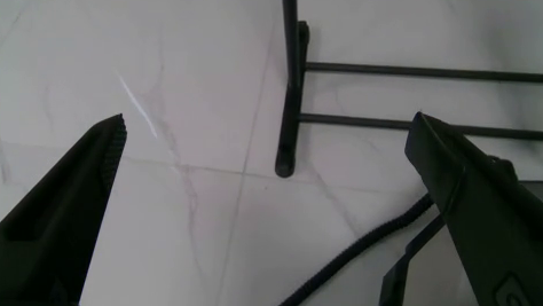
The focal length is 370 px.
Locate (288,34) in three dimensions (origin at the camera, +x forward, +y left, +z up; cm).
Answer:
(67.2, -2.9, 21.5)

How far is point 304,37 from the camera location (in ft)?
2.965

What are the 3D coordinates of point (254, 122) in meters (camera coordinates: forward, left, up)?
(0.845, 0.039, 0.071)

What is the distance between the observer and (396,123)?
0.815 m

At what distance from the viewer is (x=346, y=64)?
88.6 cm

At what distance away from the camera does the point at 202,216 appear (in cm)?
76.0

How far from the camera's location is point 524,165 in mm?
765

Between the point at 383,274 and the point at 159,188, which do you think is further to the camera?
the point at 159,188

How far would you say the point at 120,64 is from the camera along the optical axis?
3.086 ft

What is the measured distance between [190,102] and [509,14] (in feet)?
2.607

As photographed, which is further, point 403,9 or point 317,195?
point 403,9

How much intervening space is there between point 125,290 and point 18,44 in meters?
0.792

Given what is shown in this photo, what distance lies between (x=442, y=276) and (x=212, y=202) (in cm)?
44.6

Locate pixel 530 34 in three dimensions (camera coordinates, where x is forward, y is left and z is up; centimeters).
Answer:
(89.2, -59.6, 27.4)

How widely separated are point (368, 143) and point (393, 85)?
0.531 ft

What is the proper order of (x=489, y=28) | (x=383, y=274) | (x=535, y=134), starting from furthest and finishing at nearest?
1. (x=489, y=28)
2. (x=535, y=134)
3. (x=383, y=274)

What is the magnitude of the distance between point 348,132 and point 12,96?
86.9 centimetres

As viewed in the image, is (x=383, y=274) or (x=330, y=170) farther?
(x=330, y=170)

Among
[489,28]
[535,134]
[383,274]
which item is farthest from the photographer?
[489,28]

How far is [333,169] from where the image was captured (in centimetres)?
78.8

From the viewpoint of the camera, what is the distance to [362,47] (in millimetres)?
913

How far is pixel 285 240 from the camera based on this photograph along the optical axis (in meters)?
0.732

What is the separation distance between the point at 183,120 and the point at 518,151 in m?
0.703
